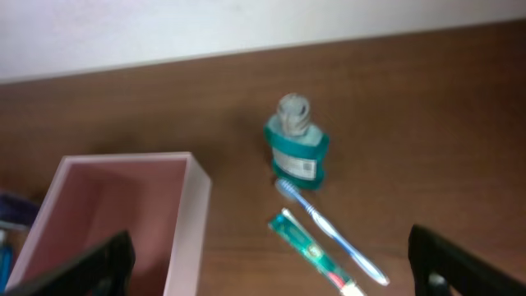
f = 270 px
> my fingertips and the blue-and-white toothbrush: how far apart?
It's 297 mm.
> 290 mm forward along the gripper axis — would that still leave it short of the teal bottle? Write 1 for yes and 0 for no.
0
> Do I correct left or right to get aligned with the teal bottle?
The teal bottle? right.
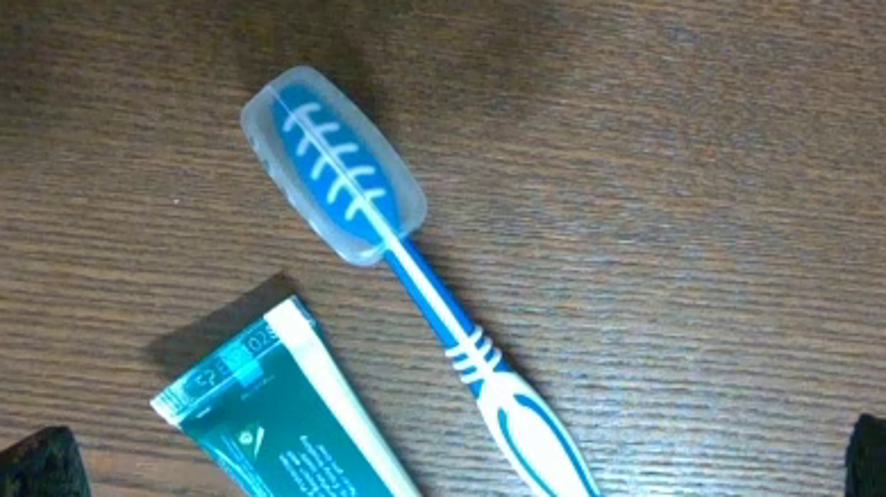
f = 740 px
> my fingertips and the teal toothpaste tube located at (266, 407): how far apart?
It's 61 mm.
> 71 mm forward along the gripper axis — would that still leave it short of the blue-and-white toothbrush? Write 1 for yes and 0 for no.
0
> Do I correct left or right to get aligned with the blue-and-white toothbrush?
The blue-and-white toothbrush? left.
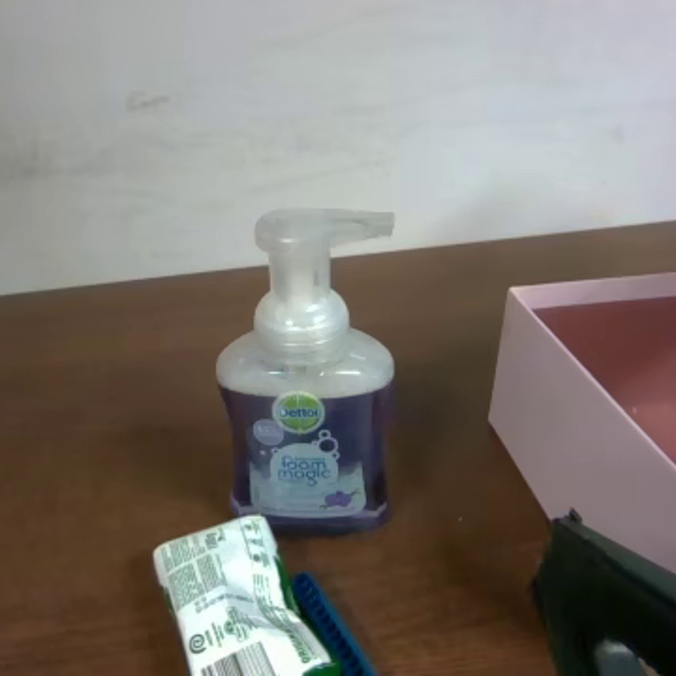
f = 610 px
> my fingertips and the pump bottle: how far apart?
It's 173 mm.
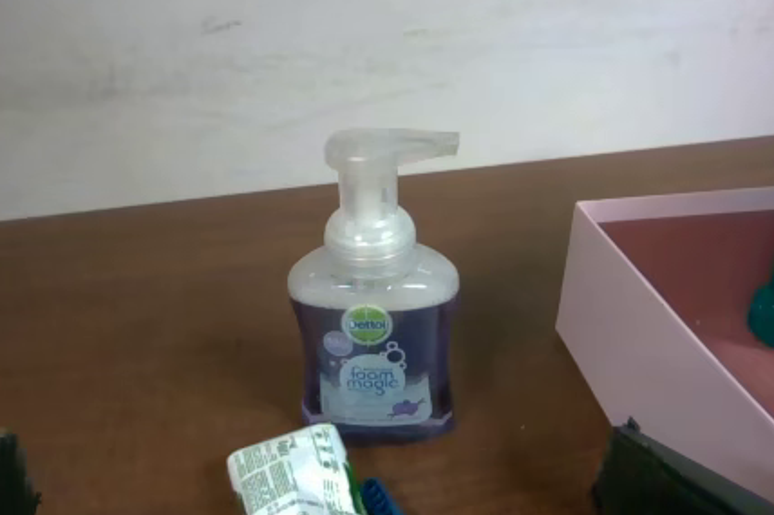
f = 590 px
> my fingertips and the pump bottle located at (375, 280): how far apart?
It's 172 mm.
